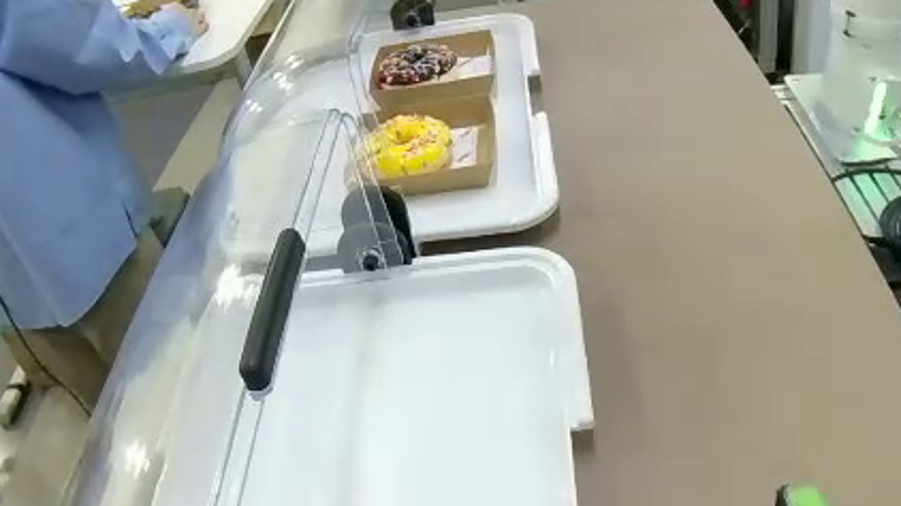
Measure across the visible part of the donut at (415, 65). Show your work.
Real span ≈ 8.4 cm
Edge pixels: (381, 66), (453, 66)
Span in the image = 453 − 381 = 72 px
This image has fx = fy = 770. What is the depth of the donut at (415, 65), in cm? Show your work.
Depth = focal length × real span ÷ span in the image = 770 × 8.4 ÷ 72 = 89.8 cm
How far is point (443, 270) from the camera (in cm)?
60.5
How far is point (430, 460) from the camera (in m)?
0.494
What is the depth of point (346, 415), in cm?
53.2
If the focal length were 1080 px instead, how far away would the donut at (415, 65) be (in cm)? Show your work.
Depth = focal length × real span ÷ span in the image = 1080 × 8.4 ÷ 72 = 126.0 cm
